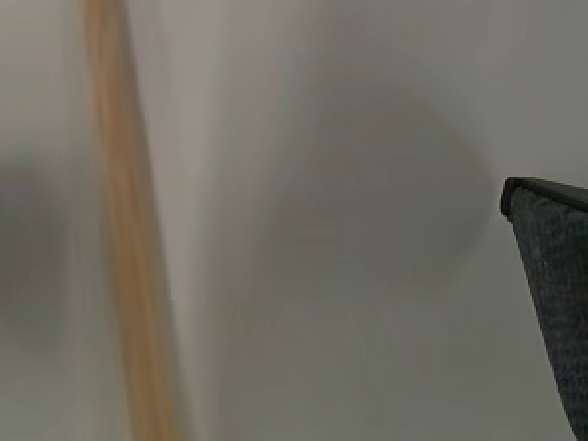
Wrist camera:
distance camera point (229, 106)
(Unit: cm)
10.8 centimeters
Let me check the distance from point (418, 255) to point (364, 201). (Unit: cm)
1.0 centimeters
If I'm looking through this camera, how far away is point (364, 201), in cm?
11.2 centimeters
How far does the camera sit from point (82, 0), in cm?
10.5 centimeters
